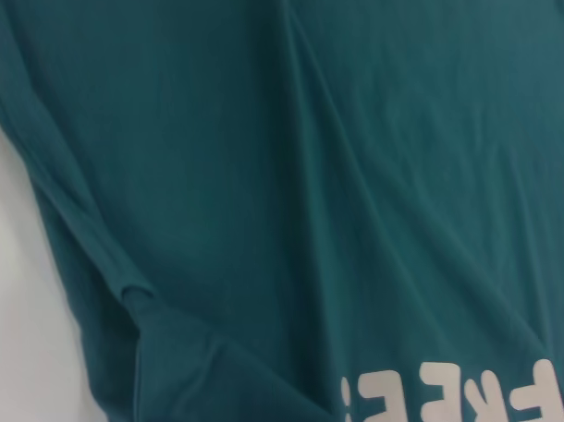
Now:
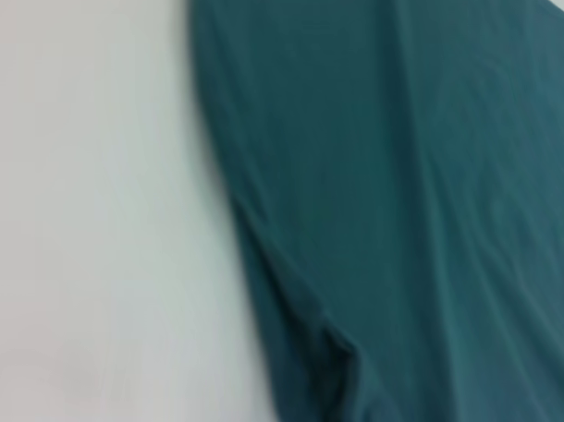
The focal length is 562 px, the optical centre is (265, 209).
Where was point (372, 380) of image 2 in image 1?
[233, 343]
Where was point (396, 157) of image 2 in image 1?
[273, 70]
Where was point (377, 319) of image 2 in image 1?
[245, 268]
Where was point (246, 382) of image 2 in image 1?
[73, 368]
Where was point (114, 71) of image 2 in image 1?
out of view
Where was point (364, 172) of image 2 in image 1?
[233, 93]
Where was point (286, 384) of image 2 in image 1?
[120, 365]
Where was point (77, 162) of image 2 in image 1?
out of view
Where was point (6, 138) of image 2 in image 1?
out of view
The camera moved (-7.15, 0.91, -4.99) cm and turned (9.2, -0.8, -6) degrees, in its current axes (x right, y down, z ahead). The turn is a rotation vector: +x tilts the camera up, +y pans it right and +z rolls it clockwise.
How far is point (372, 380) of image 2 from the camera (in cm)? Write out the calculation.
In image 1: (233, 343)
Lens distortion: small
Without the rotation = (233, 343) rotated by (-9.2, 0.8, 6) degrees = (220, 439)
Parallax in x = 220 − 372 = -152 px
Pixels from centre = 220 − 265 = -45 px
Depth = (focal length × move right − pixels from centre × move ahead) / parallax = (562 × (-7.15) − (-45) × (-4.99)) / (-152) = (-4018.3 − 224.55) / (-152) = -4242.85 / (-152) = 27.9 cm
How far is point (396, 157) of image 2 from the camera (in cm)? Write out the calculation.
In image 1: (273, 70)
Lens distortion: small
Without the rotation = (273, 70) rotated by (-9.2, 0.8, 6) degrees = (290, 165)
Parallax in x = 290 − 396 = -106 px
Pixels from centre = 290 − 265 = 25 px
Depth = (focal length × move right − pixels from centre × move ahead) / parallax = (562 × (-7.15) − 25 × (-4.99)) / (-106) = (-4018.3 − (-124.75)) / (-106) = -3893.55 / (-106) = 36.7 cm
